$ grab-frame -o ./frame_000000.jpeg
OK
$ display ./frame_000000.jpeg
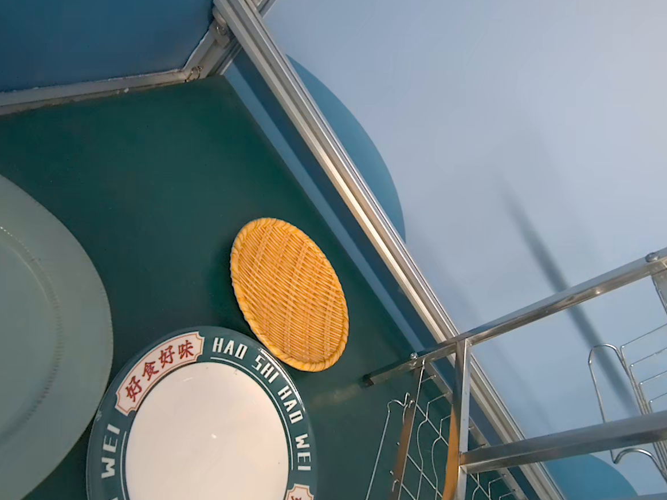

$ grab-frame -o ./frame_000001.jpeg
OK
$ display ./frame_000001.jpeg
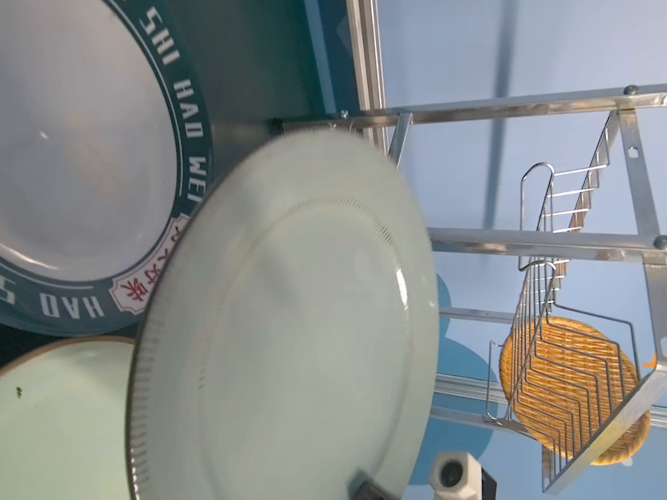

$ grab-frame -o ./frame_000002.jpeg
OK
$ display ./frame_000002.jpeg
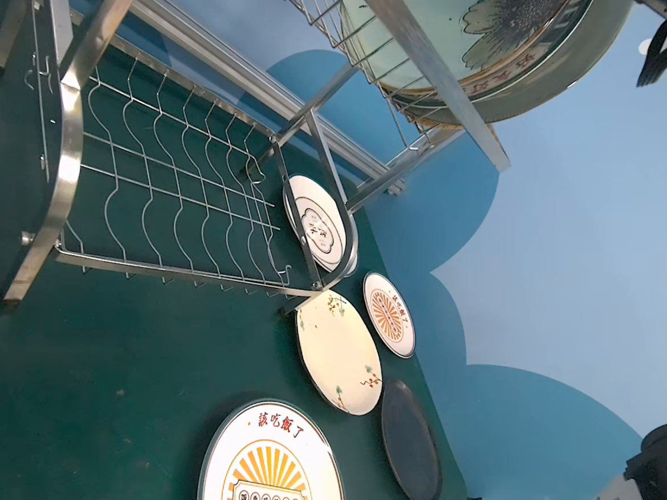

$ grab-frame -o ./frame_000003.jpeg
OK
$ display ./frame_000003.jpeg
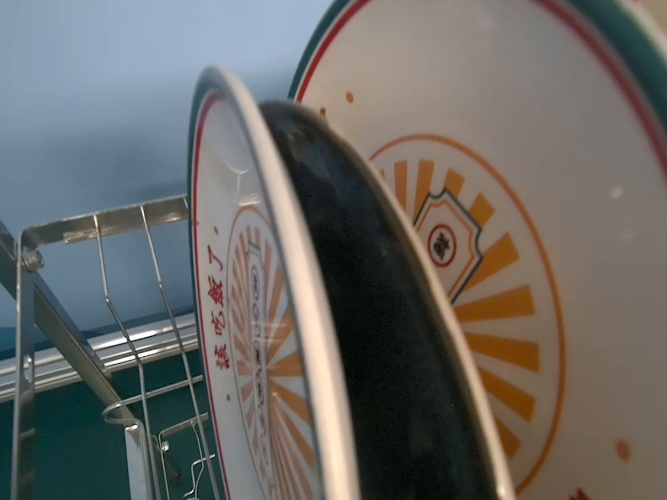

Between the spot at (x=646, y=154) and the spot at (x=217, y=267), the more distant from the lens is the spot at (x=217, y=267).
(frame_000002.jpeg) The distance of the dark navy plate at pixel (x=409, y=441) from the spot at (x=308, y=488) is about 25.4 cm.
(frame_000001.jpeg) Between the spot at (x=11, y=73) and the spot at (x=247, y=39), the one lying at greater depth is the spot at (x=247, y=39).
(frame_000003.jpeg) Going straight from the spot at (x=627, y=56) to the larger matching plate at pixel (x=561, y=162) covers 1.9 cm.
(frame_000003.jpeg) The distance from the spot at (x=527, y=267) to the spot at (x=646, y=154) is 3.7 cm.
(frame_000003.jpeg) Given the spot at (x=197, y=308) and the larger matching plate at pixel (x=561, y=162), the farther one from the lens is the spot at (x=197, y=308).
